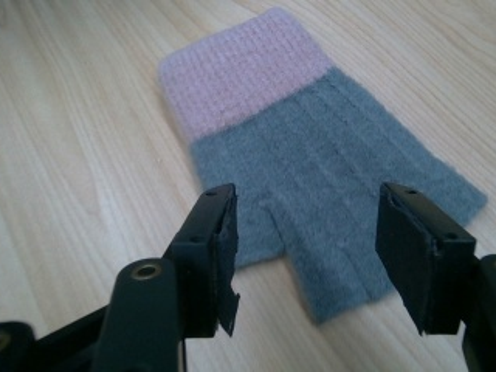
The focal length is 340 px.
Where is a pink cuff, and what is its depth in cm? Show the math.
Position in the image: (251, 64)
Edge pixels: (169, 105), (310, 38)
Apparent span = √((310 − 169)² + (105 − 38)²) = 156 px
True span ≈ 8.9 cm
Distance from the camera = focal length × true span / apparent span = 340 × 8.9 / 156 = 19.4 cm
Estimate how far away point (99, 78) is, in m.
0.19
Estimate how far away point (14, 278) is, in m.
0.15
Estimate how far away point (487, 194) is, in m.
0.16
